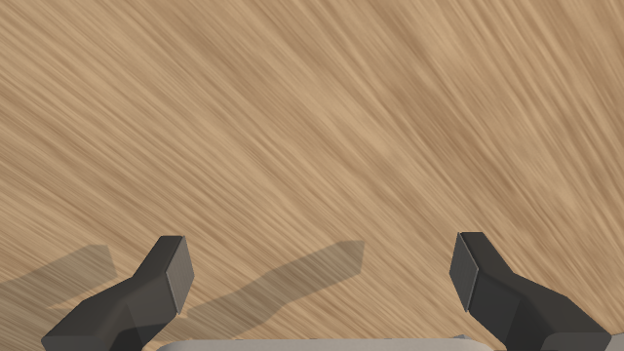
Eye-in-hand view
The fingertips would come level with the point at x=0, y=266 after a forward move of 32 millimeters.
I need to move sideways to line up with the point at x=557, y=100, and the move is 85 millimeters right.
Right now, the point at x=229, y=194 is 49 millimeters from the gripper tips.
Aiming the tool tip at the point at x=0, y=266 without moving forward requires 167 millimeters left and 38 millimeters down.
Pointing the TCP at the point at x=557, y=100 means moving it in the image up.
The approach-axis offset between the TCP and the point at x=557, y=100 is 20 millimeters.
